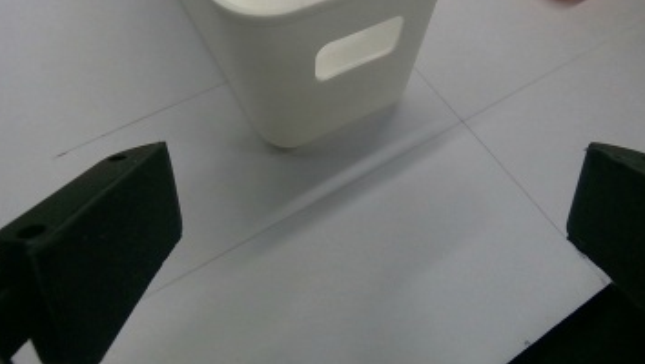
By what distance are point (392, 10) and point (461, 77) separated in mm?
101

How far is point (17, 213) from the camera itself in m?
0.196

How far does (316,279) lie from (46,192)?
5.54 inches

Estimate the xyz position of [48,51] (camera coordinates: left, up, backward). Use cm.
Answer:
(16.2, 7.7, -24.6)

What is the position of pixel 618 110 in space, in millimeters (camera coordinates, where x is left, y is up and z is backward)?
(-174, 42, -220)

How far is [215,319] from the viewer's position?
0.570 feet

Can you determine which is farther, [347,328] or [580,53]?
[580,53]

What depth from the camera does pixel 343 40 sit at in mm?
243

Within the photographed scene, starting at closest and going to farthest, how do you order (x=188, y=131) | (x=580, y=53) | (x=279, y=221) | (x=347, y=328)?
(x=347, y=328) < (x=279, y=221) < (x=188, y=131) < (x=580, y=53)

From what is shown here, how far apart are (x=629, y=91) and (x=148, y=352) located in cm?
29.3

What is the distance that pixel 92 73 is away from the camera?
0.780 feet

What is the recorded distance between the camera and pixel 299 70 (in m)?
0.153

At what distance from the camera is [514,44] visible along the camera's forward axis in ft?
0.801

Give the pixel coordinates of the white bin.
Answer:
(327, 44)

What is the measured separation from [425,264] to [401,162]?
0.182ft

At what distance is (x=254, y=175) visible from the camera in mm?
206

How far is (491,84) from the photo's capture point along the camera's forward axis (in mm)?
230

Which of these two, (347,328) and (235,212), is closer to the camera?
(347,328)
